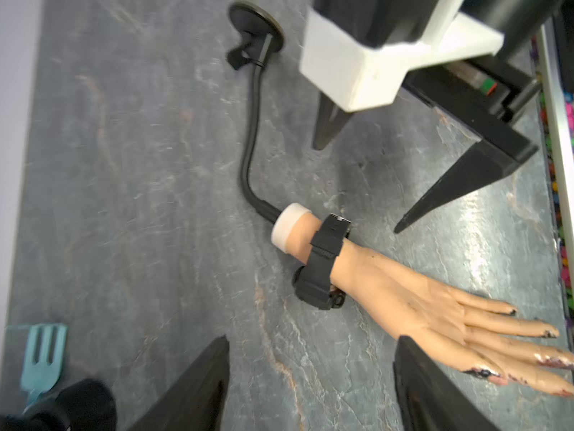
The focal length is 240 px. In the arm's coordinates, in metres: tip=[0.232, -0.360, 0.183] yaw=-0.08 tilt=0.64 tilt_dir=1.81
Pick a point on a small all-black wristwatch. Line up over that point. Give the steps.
Small all-black wristwatch: at (315, 291)
Going straight down, the gripper lands at: (341, 291)
Error right in the picture: about -0.019 m
Error up in the picture: about 0.002 m
Picture right, in the arm's axes = (cos(yaw), sin(yaw)) = (cos(-0.08), sin(-0.08)) = (0.997, -0.080)
Picture up, in the arm's axes = (-sin(yaw), cos(yaw)) = (0.080, 0.997)
Move = error right * picture right + error up * picture up = -0.019 * (0.997, -0.080) + 0.002 * (0.080, 0.997) = (-0.019, 0.004) m
Target = tip + move = (0.232, -0.360) + (-0.019, 0.004) = (0.213, -0.356) m
Distance to move = sqrt((-0.019)^2 + 0.004^2) = 0.019 m
Lined up to begin with (within 0.02 m)? 0.019 < 0.02, so yes
